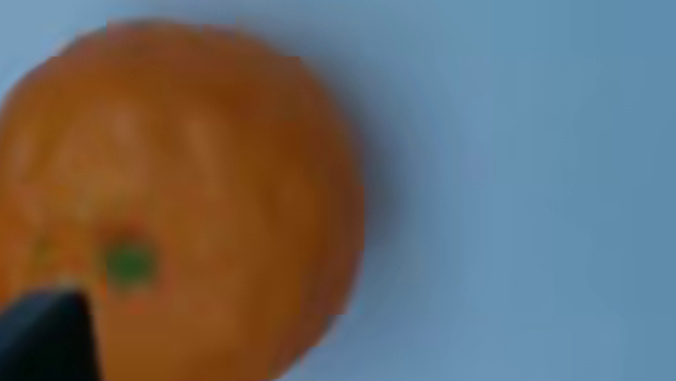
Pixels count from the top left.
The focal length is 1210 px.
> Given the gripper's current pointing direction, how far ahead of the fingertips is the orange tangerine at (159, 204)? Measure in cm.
7.0
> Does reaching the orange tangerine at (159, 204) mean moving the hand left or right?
left
